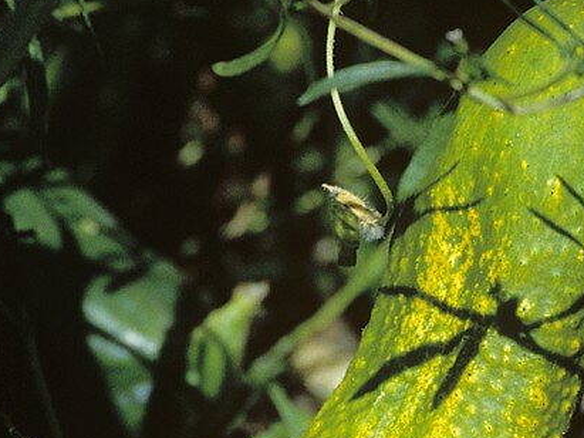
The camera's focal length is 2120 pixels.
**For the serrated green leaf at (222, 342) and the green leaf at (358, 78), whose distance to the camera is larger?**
The serrated green leaf.

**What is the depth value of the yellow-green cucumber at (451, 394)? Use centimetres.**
41.4 centimetres.

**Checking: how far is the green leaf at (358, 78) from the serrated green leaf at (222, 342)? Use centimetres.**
15.0 centimetres.

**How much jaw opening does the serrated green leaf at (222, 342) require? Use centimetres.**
1.3 centimetres.

